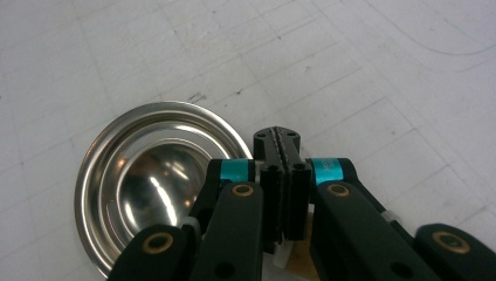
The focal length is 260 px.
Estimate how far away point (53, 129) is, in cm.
12.7
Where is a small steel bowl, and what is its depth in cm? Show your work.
Position in the image: (150, 153)
Endpoints: (80, 234), (210, 112)
Span in the image = sqrt((210 - 80)**2 + (234 - 112)**2) = 178 px
Physical span ~ 7.4 cm
Depth = focal length * physical span / span in the image = 260 * 7.4 / 178 = 10.8 cm
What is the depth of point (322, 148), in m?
0.112
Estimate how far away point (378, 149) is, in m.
0.110
